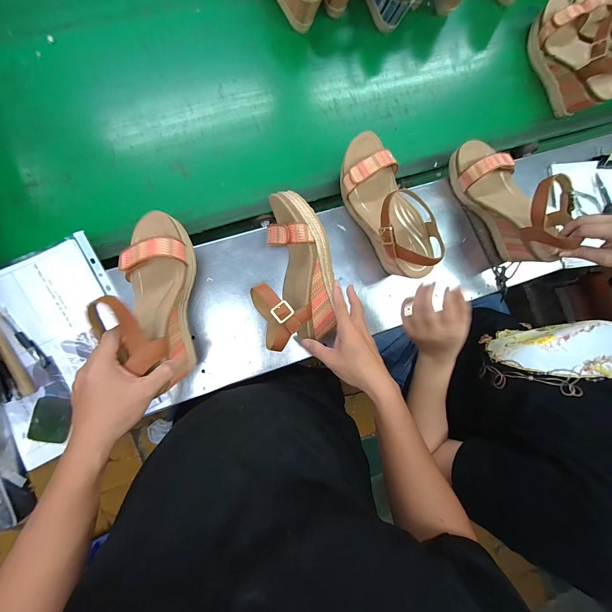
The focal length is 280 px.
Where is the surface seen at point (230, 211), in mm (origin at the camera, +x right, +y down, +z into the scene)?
(-137, -170, 506)

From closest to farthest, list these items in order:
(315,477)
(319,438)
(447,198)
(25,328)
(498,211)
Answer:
(315,477)
(319,438)
(25,328)
(498,211)
(447,198)

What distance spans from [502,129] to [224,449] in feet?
2.589

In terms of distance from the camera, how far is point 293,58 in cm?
52.2

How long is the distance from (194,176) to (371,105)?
37.3cm

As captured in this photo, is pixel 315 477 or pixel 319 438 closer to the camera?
pixel 315 477

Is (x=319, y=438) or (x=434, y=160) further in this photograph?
(x=434, y=160)

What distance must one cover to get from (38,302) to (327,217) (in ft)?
1.615

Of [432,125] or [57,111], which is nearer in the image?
[57,111]

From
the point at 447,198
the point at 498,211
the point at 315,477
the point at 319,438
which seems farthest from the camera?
the point at 447,198

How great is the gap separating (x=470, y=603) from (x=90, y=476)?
333 millimetres

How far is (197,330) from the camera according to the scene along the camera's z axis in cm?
47.7

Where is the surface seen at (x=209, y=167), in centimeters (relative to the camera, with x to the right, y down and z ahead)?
(-17.4, -25.0, 50.4)

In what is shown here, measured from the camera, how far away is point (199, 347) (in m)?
0.478

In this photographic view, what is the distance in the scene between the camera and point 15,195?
476 mm

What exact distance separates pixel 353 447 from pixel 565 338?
335 mm

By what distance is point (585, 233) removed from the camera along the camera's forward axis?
408mm

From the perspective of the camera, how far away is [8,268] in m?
0.430

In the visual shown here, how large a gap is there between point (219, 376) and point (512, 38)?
3.100 feet

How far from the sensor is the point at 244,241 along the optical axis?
1.617 feet

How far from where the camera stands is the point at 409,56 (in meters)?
0.620

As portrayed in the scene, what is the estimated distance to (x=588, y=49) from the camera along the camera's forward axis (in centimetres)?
51.8

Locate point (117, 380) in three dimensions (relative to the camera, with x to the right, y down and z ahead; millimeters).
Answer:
(-208, 82, 308)
